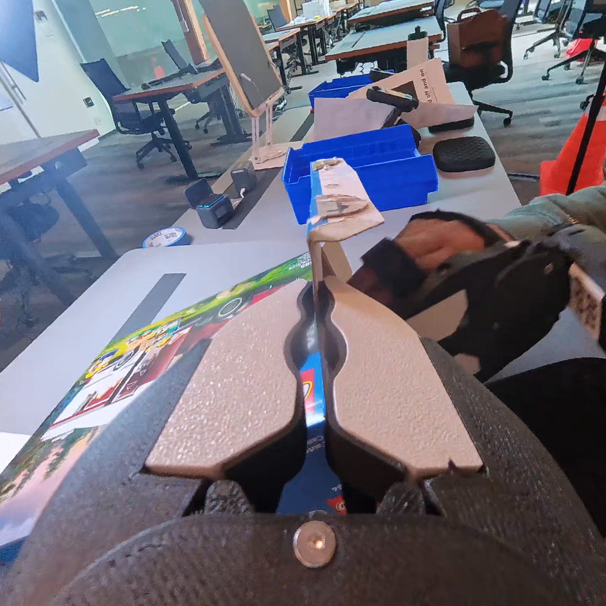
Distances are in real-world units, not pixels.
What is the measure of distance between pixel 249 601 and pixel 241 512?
0.044 ft

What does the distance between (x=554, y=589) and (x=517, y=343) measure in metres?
0.198

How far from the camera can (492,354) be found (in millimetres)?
213

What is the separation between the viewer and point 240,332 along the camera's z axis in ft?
0.323

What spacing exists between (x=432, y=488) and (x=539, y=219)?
30.5cm

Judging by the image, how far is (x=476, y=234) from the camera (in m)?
0.232

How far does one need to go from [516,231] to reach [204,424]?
287mm

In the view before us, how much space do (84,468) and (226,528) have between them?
0.032 meters

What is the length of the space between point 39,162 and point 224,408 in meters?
2.079

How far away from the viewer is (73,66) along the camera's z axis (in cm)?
515.4

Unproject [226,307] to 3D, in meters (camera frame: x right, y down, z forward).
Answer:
(-0.068, 0.004, 0.319)

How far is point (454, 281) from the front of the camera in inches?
7.12

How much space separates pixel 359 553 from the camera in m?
0.048

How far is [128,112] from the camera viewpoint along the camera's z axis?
367.1 centimetres

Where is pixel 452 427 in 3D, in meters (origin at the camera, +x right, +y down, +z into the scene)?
(0.031, 0.026, 0.070)

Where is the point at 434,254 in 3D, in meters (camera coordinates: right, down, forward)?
(0.089, -0.033, 0.231)

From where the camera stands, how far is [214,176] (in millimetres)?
3302

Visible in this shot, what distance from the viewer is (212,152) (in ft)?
12.760
